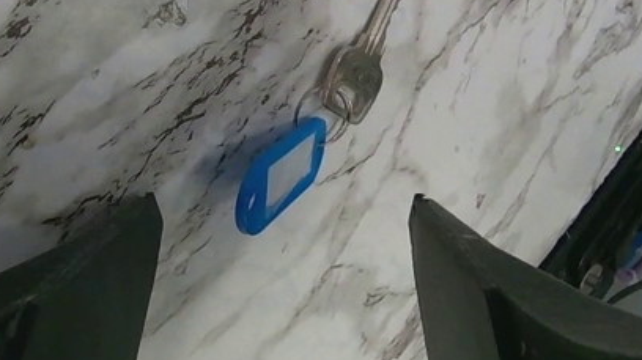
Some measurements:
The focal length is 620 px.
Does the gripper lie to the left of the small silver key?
Yes.
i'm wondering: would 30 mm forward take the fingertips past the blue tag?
Yes.
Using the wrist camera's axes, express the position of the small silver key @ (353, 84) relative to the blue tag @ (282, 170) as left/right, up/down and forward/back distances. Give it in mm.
Right: 20 mm, up: 25 mm, forward: 18 mm.
